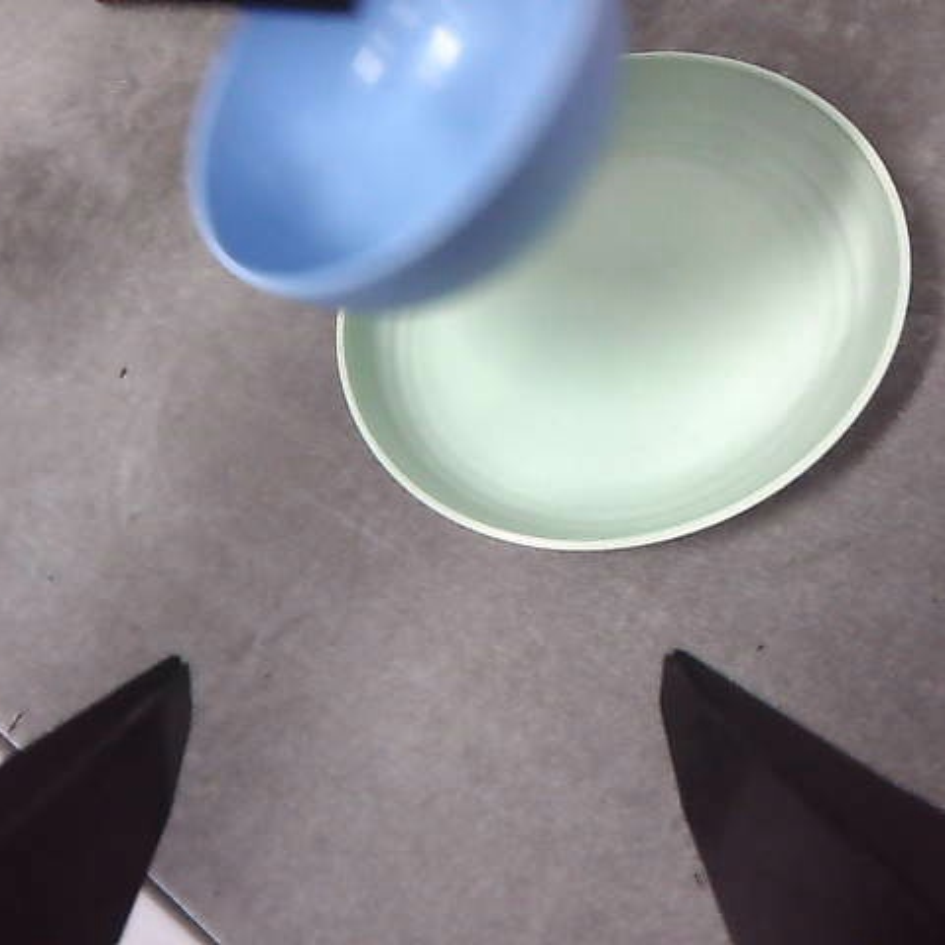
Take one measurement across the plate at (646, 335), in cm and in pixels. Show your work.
Real size ≈ 19.1 cm
Opposite edges: (439, 513), (861, 136)
Size in pixels = √((861 − 439)² + (513 − 136)²) = 566 px
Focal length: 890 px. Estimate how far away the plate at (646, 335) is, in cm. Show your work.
Depth = focal length × real size ÷ size in pixels = 890 × 19.1 ÷ 566 = 30.0 cm
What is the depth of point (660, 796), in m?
0.27
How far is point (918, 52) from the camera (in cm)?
33.3
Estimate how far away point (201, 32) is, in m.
0.48
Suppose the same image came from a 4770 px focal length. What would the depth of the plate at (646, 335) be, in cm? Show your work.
Depth = focal length × real size ÷ size in pixels = 4770 × 19.1 ÷ 566 = 161.0 cm
